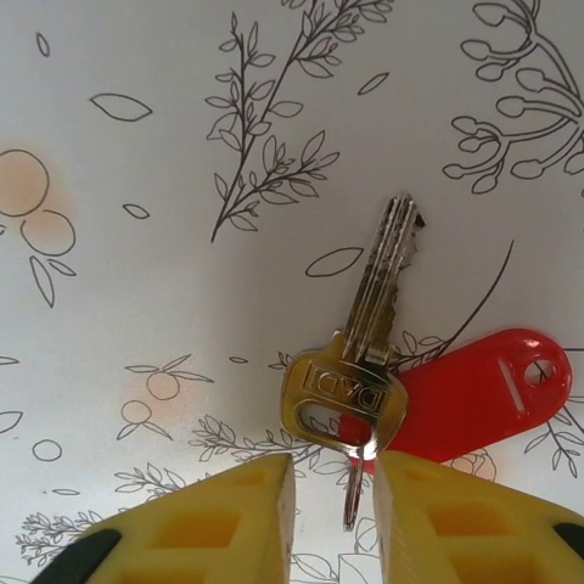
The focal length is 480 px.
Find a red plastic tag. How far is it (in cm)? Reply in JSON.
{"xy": [472, 398], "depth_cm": 9.6}
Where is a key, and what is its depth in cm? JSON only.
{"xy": [344, 377], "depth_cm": 9.3}
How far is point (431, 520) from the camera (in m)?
0.069
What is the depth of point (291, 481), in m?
0.086
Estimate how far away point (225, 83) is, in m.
0.079
